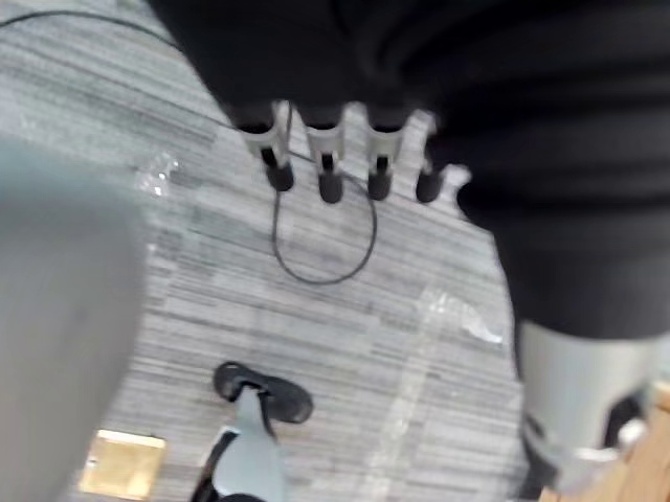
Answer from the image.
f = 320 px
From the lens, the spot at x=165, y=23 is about 6.0 centimetres away.
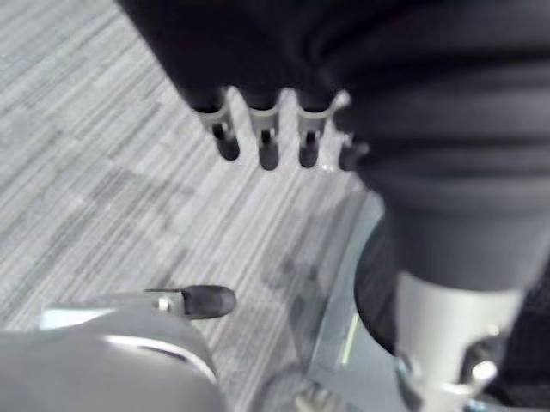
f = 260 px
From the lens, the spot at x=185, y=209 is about 57.1 centimetres away.
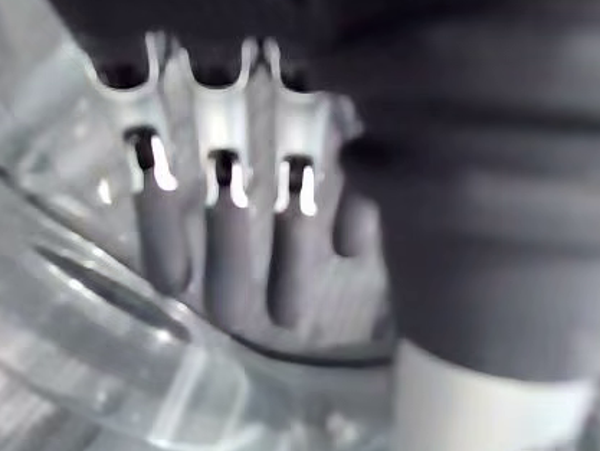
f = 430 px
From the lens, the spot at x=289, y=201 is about 15.4 centimetres away.
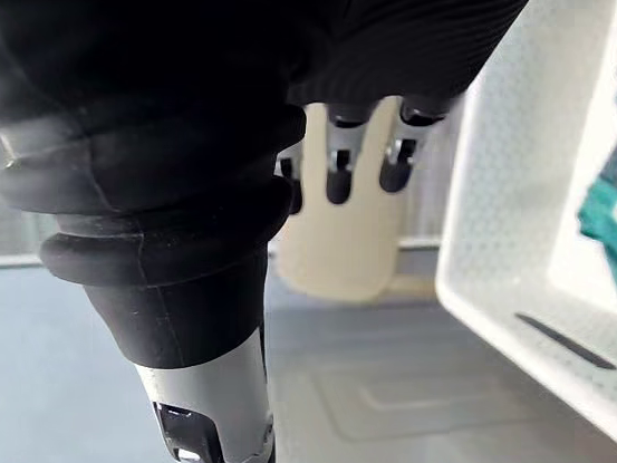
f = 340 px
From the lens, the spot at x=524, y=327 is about 34.8 centimetres away.
